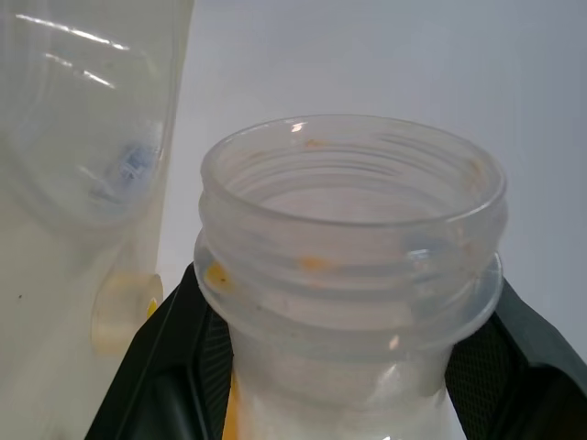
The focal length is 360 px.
- point (x=307, y=421) distance to camera: 7.9 centimetres
- distant one of point (x=123, y=168), point (x=282, y=426): point (x=123, y=168)
- spatial distance point (x=433, y=387) to point (x=307, y=421): 2.8 centimetres
- point (x=225, y=320) depth (from camera): 7.0 centimetres
- viewer distance to point (x=381, y=412): 7.6 centimetres
- direct distance point (x=381, y=412)–point (x=282, y=426): 2.3 centimetres
- point (x=433, y=387) z-depth: 7.6 centimetres
